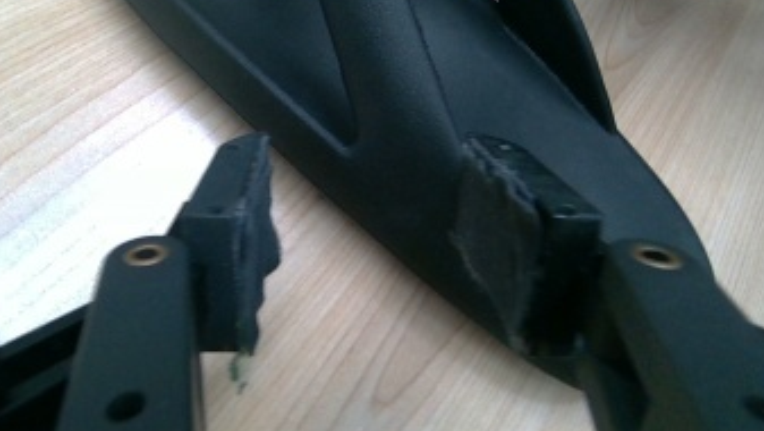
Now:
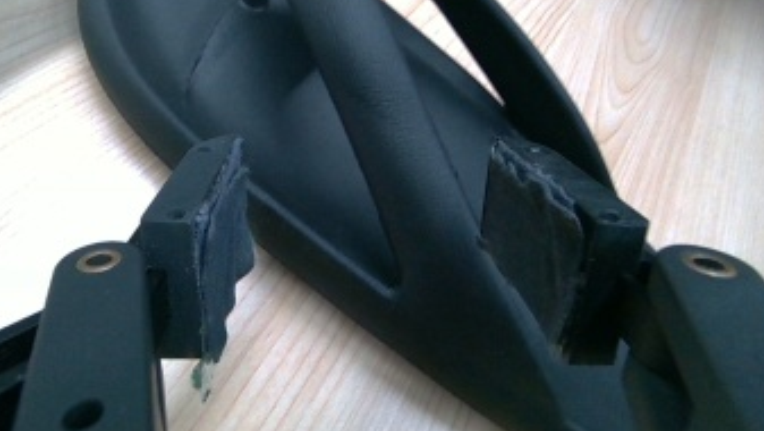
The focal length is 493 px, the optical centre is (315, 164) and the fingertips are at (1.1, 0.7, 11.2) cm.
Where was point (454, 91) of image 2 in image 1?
out of view
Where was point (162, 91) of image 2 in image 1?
out of view
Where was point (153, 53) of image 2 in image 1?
out of view
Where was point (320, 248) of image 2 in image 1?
[285, 104]
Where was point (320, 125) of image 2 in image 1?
[302, 0]
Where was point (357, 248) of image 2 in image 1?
[318, 105]
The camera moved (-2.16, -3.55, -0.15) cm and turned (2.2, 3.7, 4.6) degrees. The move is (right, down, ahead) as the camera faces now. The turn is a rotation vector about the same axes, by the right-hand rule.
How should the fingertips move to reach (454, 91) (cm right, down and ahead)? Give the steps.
In image 1: out of view, so can't triangulate
Depth by eye ≈ 19.6 cm
Right of the camera = (x − centre x) × depth / focal length = (454 − 315) × 19.6 / 493 = 5.5 cm
Down from the camera = (y − centre y) × depth / focal length = (91 − 164) × 19.6 / 493 = -2.9 cm
From the fingertips = (right, down, depth) − fingertips = (5.5, -2.9, 19.6) − (1.1, 0.7, 11.2) = (4.4, -3.6, 8.4) cm
Between the fingers? no
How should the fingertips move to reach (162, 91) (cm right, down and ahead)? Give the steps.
In image 1: out of view, so can't triangulate
Depth by eye ≈ 16.3 cm
Right of the camera = (x − centre x) × depth / focal length = (162 − 315) × 16.3 / 493 = -5.1 cm
Down from the camera = (y − centre y) × depth / focal length = (91 − 164) × 16.3 / 493 = -2.4 cm
From the fingertips = (right, down, depth) − fingertips = (-5.1, -2.4, 16.3) − (1.1, 0.7, 11.2) = (-6.2, -3.1, 5.1) cm
Between the fingers? no
